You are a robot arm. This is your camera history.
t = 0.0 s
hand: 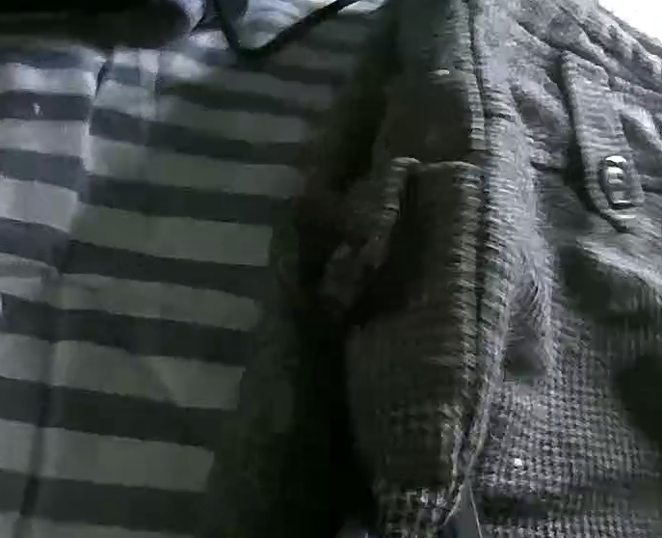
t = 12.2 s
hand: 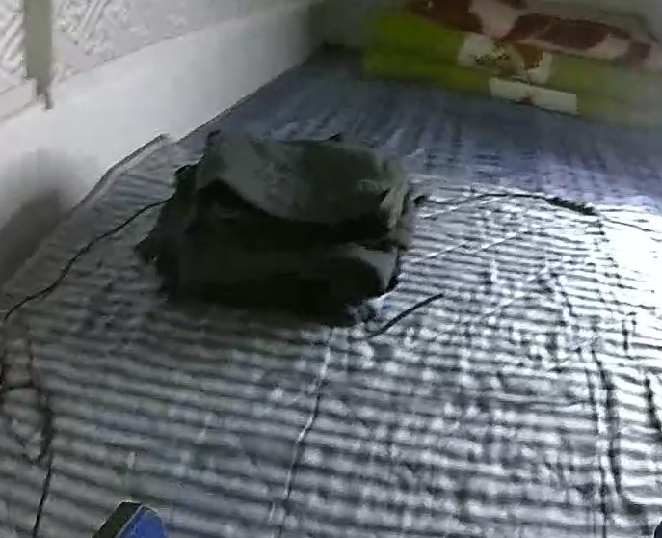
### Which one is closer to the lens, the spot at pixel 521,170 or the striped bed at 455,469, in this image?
The striped bed at 455,469 is the nearer one.

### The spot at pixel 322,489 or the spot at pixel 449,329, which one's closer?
The spot at pixel 322,489 is the nearer one.

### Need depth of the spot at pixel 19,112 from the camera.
72.5 centimeters, roughly.

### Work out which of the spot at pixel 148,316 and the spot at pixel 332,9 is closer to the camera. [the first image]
The spot at pixel 148,316, it seems.

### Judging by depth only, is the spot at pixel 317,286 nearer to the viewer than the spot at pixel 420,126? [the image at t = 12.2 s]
yes

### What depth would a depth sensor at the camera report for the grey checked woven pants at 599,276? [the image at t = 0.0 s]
It's 14.7 centimeters away.

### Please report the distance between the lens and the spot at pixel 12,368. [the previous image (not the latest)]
Estimated at 12.5 centimeters.

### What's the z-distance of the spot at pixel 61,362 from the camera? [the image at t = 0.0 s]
Maybe 12.9 centimeters.

